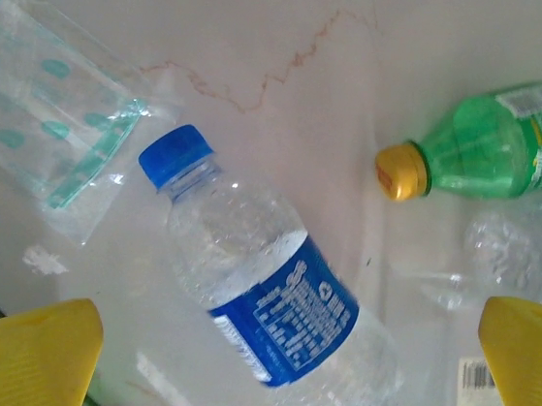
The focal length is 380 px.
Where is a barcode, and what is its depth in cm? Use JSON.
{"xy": [225, 326], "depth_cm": 15.3}
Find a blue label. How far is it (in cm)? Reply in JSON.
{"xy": [294, 319], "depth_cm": 14.8}
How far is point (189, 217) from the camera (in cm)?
16.2
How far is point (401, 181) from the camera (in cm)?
19.3
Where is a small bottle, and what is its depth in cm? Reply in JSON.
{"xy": [246, 259], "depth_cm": 14.9}
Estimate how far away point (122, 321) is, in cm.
18.4
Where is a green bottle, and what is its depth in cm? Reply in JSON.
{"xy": [511, 141], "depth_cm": 18.4}
